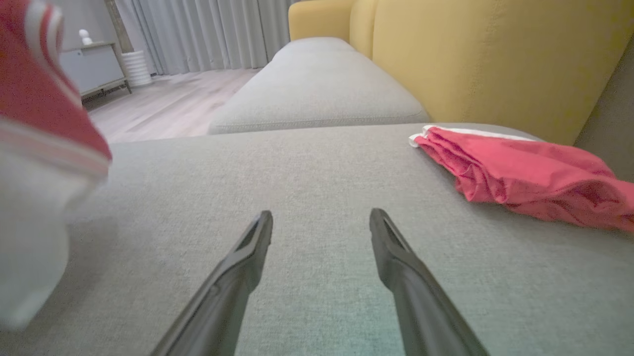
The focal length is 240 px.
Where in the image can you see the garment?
[35, 148]

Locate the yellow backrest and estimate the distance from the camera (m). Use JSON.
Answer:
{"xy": [470, 59], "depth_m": 0.481}

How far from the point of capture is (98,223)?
0.222 metres

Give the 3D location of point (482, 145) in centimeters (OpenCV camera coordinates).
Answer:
(15.7, -5.0, 22.9)

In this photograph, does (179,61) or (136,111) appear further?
(179,61)

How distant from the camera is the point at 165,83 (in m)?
2.849

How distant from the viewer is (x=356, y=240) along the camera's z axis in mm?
193

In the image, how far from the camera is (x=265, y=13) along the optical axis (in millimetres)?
3035

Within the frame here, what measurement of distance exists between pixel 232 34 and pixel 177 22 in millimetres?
714

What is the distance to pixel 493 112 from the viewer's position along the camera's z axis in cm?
50.2

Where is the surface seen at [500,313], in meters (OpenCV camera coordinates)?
(0.112, 0.071, 0.146)

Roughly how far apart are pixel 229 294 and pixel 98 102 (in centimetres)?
324.9

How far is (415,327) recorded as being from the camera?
0.213 feet

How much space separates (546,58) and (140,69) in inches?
139.68

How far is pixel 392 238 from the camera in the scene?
9.1 centimetres

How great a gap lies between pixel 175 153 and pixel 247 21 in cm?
356.6

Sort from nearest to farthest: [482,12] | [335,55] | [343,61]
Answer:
[482,12] < [343,61] < [335,55]

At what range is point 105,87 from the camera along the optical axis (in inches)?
87.84

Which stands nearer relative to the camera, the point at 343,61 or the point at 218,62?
the point at 343,61
